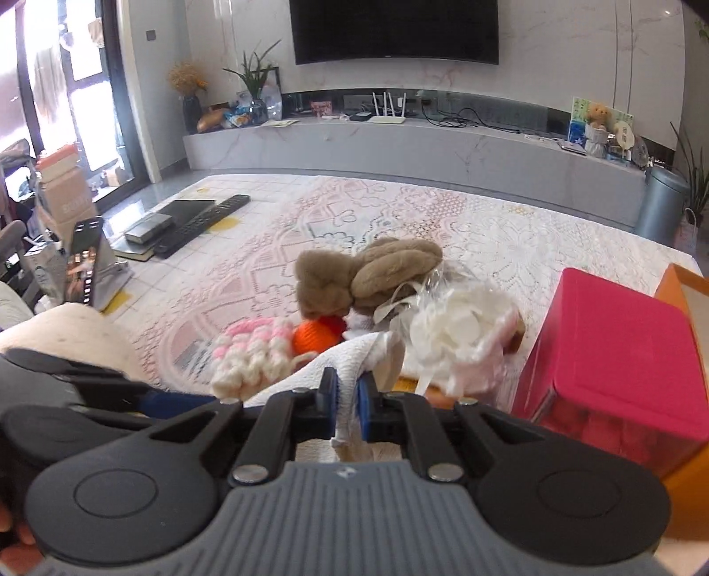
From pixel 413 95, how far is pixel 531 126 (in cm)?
70.9

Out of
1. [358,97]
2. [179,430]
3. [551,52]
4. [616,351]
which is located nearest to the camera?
[179,430]

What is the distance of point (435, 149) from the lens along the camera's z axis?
1579mm

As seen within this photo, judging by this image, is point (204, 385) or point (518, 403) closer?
point (518, 403)

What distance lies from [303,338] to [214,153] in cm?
241.4

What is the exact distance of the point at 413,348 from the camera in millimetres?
188

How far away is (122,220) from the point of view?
5.987 feet

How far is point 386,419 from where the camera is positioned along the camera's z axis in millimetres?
88

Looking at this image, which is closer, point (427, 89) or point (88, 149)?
point (427, 89)

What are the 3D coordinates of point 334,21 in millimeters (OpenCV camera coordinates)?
(-88, -1600, 1402)

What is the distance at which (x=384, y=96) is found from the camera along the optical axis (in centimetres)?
168.8

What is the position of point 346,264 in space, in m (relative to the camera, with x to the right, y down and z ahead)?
(-0.002, -0.028, 0.257)

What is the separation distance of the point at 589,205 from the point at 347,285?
5.694ft

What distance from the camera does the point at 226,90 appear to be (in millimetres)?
2008

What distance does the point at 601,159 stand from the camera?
1215 millimetres

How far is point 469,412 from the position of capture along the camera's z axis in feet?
0.259

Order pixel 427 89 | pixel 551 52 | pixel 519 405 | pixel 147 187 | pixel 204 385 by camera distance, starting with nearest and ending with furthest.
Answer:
pixel 519 405, pixel 204 385, pixel 551 52, pixel 427 89, pixel 147 187

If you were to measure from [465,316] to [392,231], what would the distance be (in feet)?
1.041

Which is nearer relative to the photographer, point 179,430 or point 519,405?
point 179,430

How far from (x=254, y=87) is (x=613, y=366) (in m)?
2.377

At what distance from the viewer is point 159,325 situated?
362 millimetres

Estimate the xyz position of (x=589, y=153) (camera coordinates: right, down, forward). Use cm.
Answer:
(124.6, -76.1, 126.0)

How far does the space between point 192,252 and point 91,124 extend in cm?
335.1
